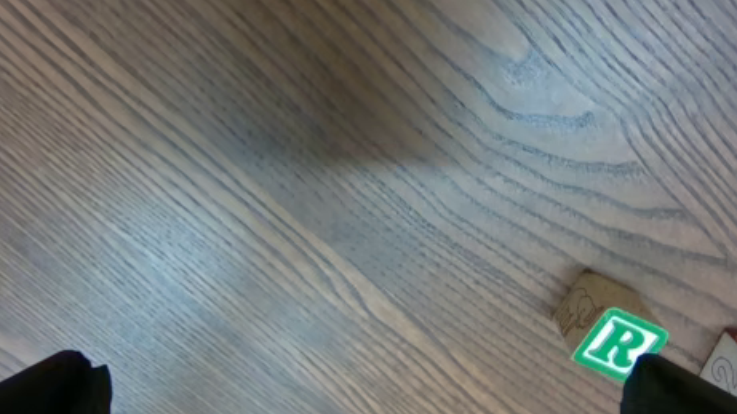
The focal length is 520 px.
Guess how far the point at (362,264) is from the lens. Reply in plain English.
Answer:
Around 0.25 metres.
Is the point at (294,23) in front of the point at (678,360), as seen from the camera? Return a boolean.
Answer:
True
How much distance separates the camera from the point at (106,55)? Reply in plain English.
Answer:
Close to 0.22 metres.
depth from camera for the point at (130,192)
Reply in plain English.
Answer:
The depth is 0.24 metres.
